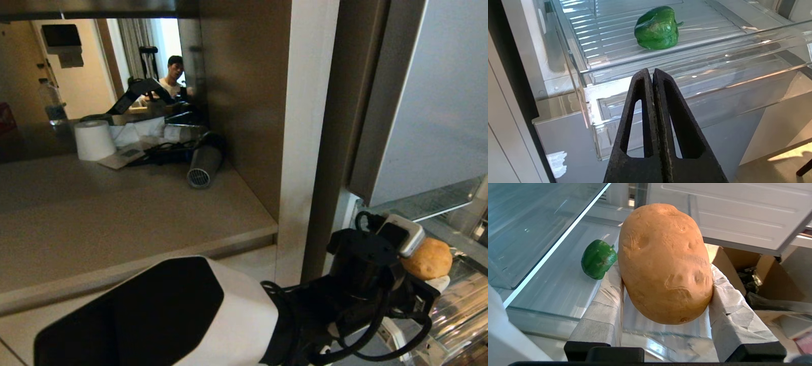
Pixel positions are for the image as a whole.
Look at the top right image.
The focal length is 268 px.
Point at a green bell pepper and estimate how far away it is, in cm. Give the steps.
Location: (656, 27)
Edges: (636, 39), (676, 21)
Size in the image = √((676 - 636)² + (39 - 21)²) = 44 px
Real size ≈ 8.3 cm
Distance = focal length · real size / size in the image = 268 · 8.3 / 44 = 50.6 cm
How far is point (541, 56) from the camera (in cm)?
49.3
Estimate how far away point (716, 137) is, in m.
0.771
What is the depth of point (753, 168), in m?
1.274
